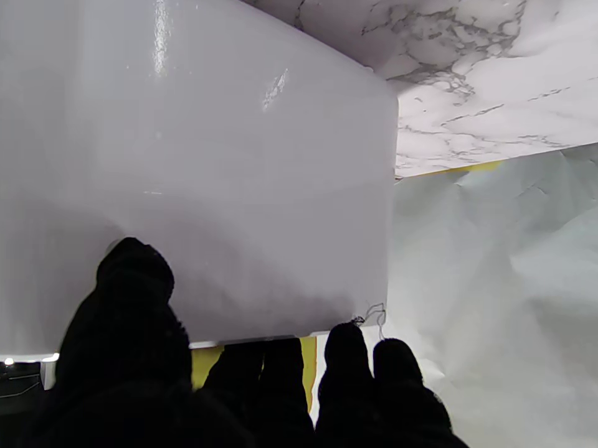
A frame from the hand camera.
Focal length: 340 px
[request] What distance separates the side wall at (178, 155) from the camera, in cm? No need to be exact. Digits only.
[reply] 12
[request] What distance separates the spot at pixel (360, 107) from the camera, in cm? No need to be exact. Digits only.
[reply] 18
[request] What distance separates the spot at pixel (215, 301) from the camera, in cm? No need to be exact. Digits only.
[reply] 12
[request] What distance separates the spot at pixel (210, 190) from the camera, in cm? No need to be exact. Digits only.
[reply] 13
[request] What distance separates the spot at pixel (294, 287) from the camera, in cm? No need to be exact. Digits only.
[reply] 15
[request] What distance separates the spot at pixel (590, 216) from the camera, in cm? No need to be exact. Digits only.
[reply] 60
